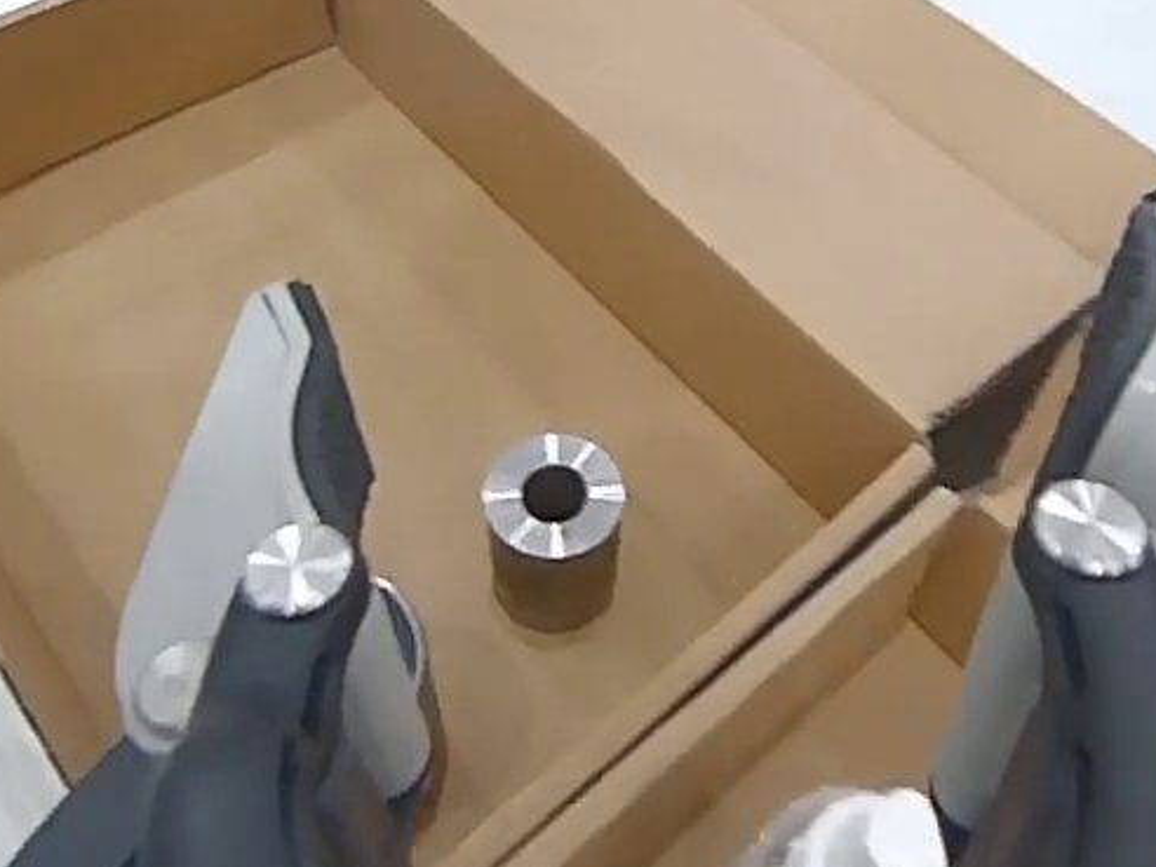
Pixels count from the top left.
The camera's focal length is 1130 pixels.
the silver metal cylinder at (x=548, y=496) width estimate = 0.04 meters.
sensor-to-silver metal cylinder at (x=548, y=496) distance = 0.32 meters.
